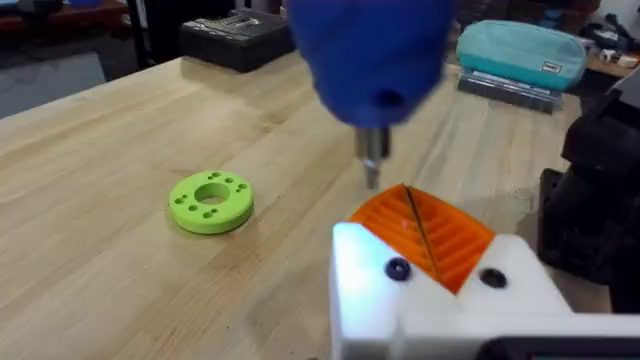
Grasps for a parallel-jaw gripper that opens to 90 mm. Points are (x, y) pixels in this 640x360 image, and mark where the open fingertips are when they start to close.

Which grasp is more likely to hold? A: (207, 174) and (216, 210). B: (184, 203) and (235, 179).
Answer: A

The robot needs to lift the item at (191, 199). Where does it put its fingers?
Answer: [[184, 236], [258, 201]]

